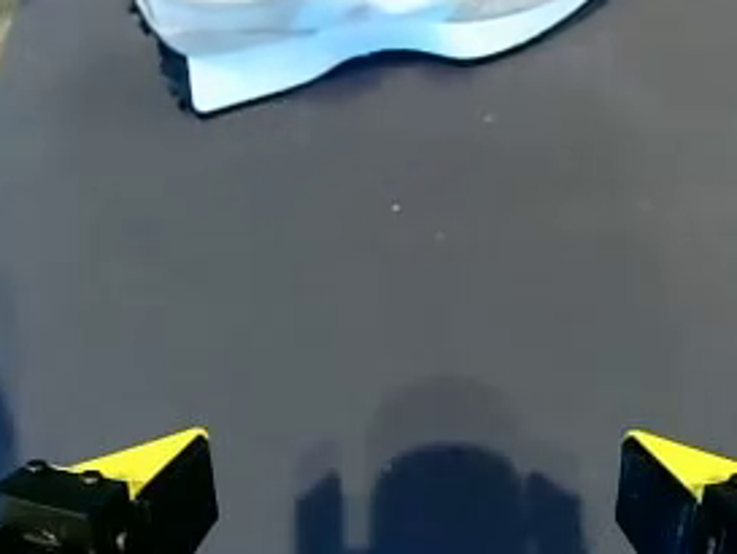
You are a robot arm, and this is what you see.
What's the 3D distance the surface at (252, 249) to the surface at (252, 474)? They're about 11.1cm apart.
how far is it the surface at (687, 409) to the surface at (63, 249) About 34.6cm.
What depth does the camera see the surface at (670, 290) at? The depth is 24.9cm.
